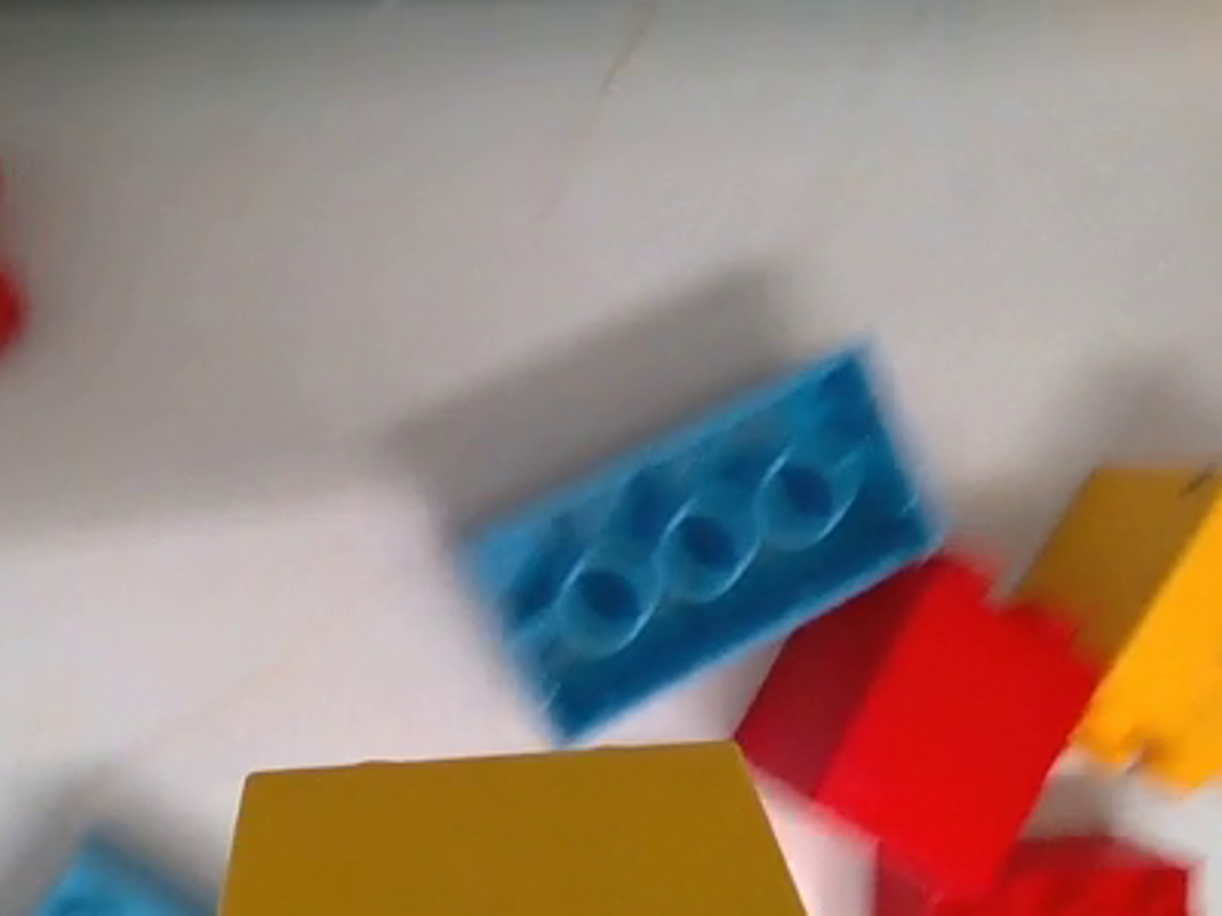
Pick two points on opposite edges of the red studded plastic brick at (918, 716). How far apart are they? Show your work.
Physical size ≈ 3.6 cm
Opposite edges: (851, 821), (992, 602)
Apparent size = √((992 − 851)² + (821 − 602)²) = 260 px
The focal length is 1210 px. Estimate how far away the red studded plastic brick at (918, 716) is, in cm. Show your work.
Depth = focal length × physical size ÷ apparent size = 1210 × 3.6 ÷ 260 = 16.8 cm
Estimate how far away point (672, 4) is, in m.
0.18
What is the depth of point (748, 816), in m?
0.07
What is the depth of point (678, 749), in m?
0.07
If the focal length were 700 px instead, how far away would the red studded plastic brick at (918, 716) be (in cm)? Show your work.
Depth = focal length × physical size ÷ apparent size = 700 × 3.6 ÷ 260 = 9.7 cm
